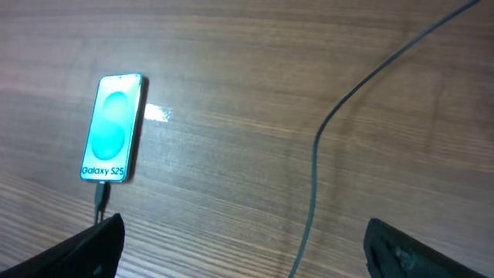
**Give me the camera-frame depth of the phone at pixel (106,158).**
12.2 inches

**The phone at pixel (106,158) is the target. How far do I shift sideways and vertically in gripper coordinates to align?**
6.8 inches left, then 3.2 inches down

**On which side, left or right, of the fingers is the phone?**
left

